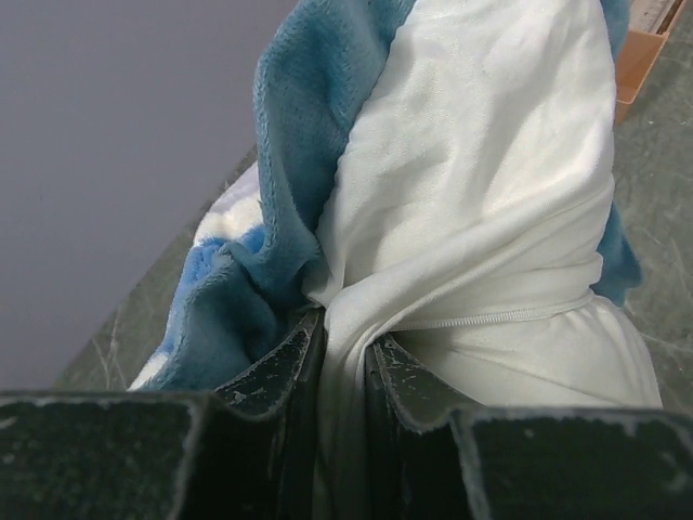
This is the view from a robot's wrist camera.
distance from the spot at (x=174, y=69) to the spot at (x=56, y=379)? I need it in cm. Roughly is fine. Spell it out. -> fifty-one centimetres
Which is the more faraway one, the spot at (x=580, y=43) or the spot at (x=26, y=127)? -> the spot at (x=26, y=127)
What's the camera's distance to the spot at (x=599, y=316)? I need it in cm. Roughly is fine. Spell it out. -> fourteen centimetres
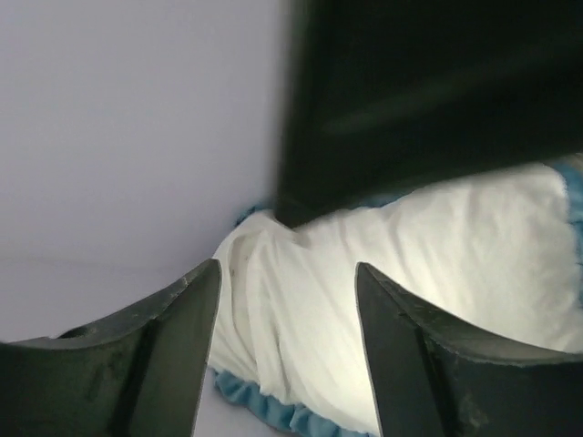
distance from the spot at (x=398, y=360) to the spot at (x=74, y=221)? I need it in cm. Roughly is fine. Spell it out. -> sixty-seven centimetres
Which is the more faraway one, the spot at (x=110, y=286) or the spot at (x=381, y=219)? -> the spot at (x=110, y=286)
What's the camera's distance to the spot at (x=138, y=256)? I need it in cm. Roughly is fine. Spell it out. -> seventy-two centimetres
